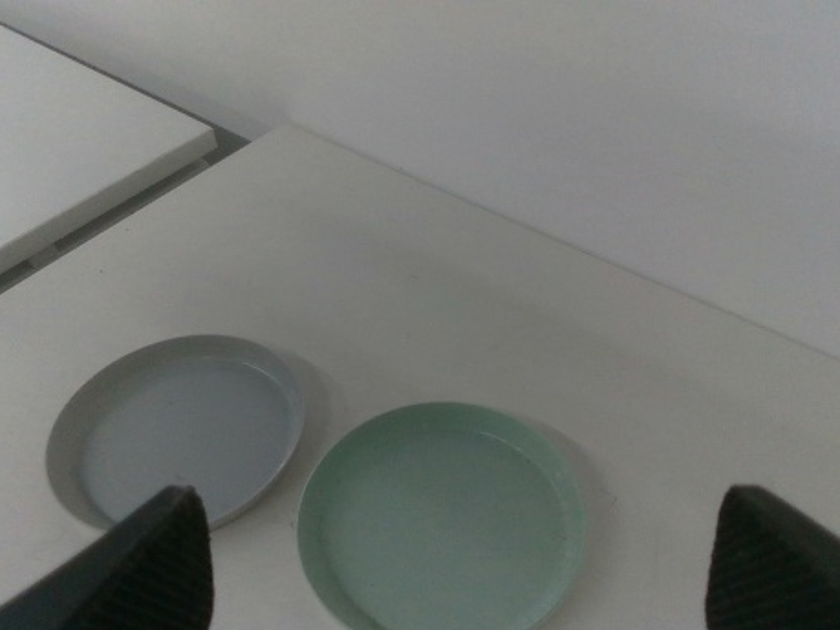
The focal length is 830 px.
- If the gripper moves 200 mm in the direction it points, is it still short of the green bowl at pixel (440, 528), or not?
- Yes
